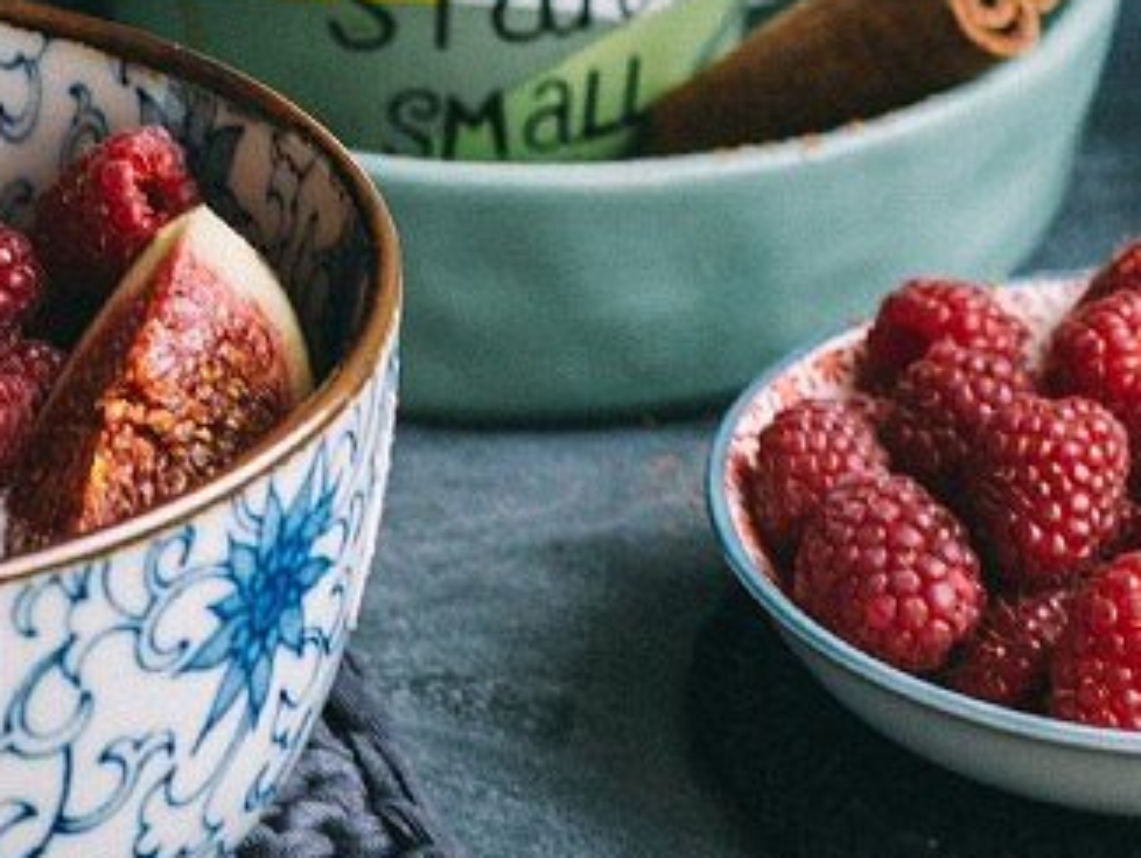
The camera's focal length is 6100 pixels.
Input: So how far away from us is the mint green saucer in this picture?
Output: 0.736 metres
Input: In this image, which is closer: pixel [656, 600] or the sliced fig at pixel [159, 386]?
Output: the sliced fig at pixel [159, 386]
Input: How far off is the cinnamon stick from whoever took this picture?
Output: 0.756 metres
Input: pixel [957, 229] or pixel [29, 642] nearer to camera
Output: pixel [29, 642]
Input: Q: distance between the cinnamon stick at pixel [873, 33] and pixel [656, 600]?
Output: 0.082 metres
